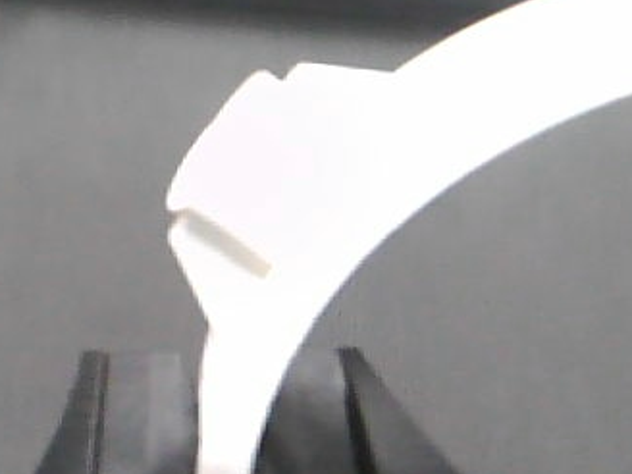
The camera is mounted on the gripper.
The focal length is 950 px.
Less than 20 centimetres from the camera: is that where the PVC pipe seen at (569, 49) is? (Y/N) Y
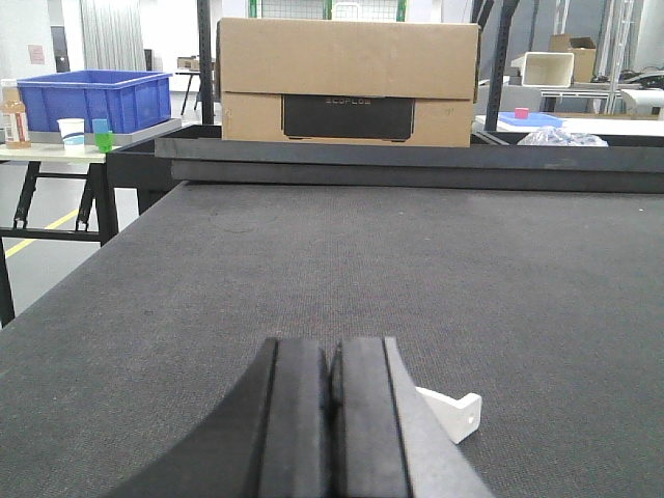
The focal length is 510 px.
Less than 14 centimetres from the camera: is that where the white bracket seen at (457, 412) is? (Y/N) N
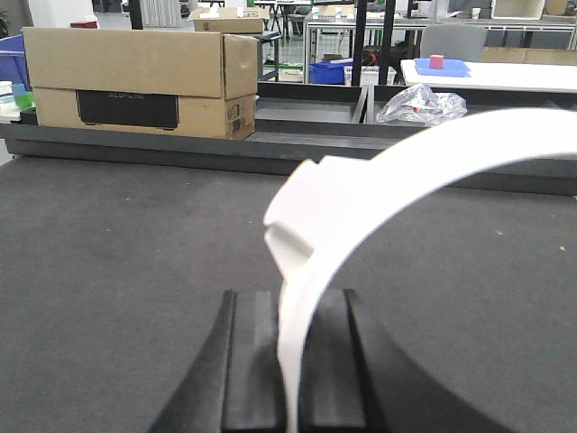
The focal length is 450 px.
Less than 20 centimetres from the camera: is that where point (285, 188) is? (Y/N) Y
